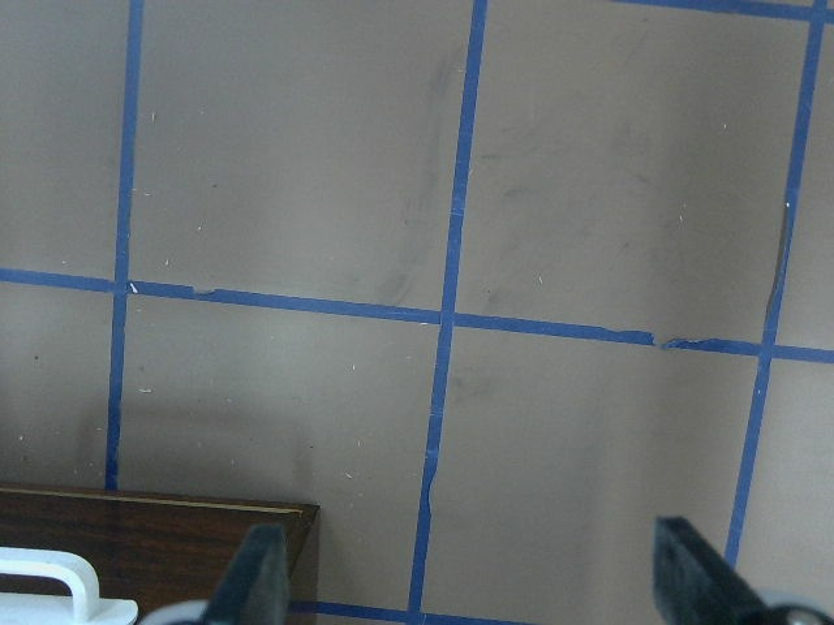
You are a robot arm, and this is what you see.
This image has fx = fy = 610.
the handle relative to gripper: Left by 18.8 cm, down by 8.1 cm and forward by 12.8 cm.
